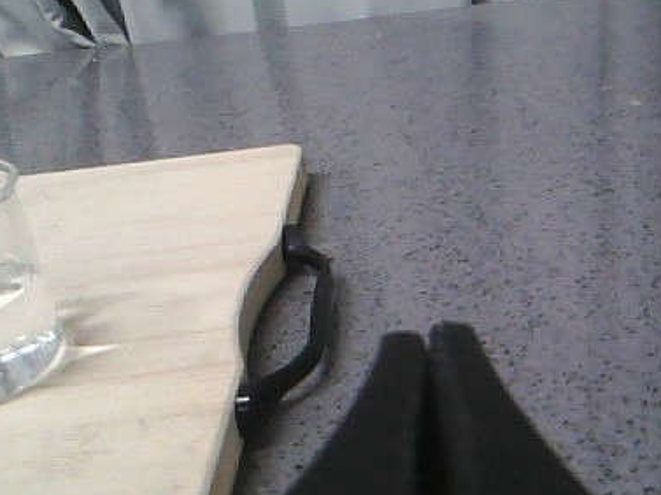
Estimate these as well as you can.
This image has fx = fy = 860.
<question>Considering only down and up in the image, which one backs the gripper off from the pale board located at (81, 487)?</question>
<answer>up</answer>
<question>Gripper to the right of the pale board located at (81, 487)? (yes/no)</question>
<answer>Yes.</answer>
<question>Measured from the pale board located at (81, 487), is the black handle located at (260, 395) up or down in the camera frame?</question>
<answer>up</answer>
<question>To bring the black handle located at (260, 395) to the pale board located at (81, 487), is the motion to the right or to the left in the image?</question>
<answer>left</answer>
<question>If the camera-carrying gripper advances 20 centimetres, do the fingertips stop short of the point even with the black handle located at (260, 395)? (yes/no)</question>
<answer>No.</answer>
